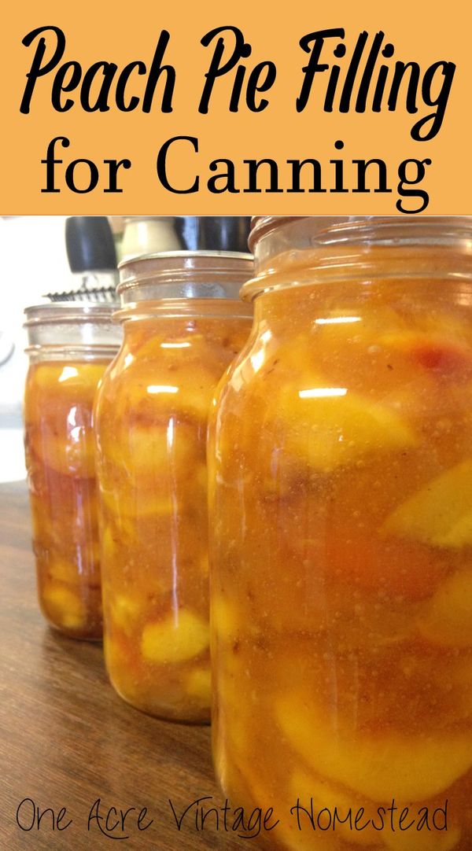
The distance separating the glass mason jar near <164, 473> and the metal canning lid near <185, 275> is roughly 7.4 cm.
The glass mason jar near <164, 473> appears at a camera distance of 34.9 cm.
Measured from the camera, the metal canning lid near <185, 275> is 34.9 cm away.
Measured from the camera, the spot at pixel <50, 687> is 38.9 cm away.
